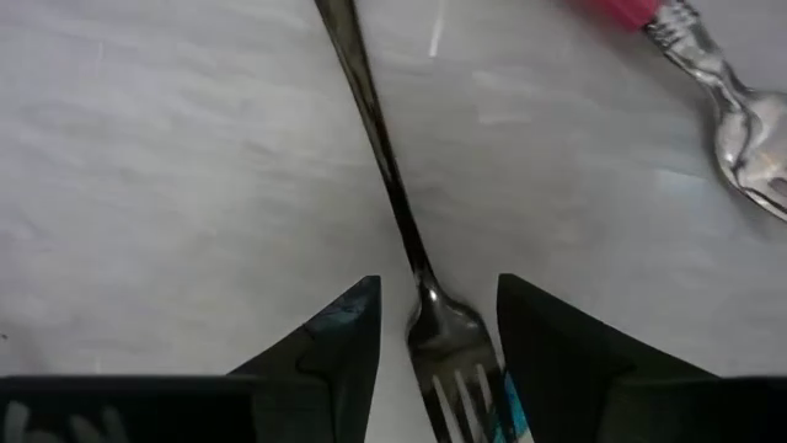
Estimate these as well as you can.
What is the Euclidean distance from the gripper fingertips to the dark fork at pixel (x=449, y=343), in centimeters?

1.9

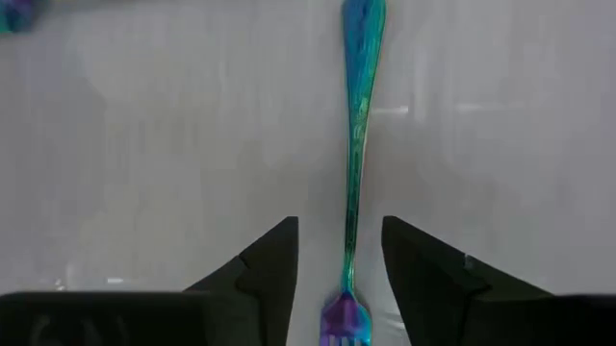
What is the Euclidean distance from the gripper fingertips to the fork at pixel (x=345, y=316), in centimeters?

6.0

